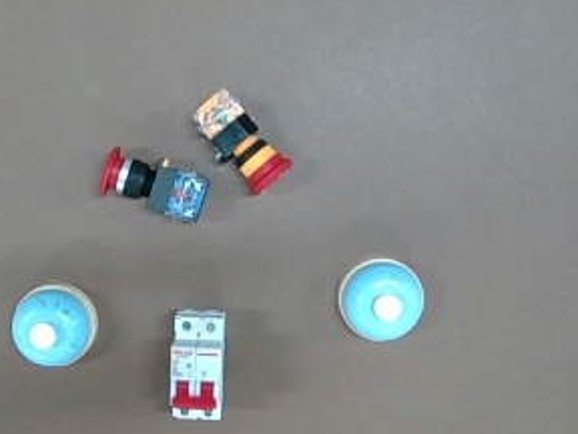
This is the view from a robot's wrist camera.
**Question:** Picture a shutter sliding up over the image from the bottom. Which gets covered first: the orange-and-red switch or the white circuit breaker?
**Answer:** the white circuit breaker

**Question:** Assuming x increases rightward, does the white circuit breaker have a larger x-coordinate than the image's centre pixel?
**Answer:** no

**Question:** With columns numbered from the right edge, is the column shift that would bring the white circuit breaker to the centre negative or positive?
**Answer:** negative

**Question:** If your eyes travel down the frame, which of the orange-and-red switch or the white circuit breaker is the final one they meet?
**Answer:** the white circuit breaker

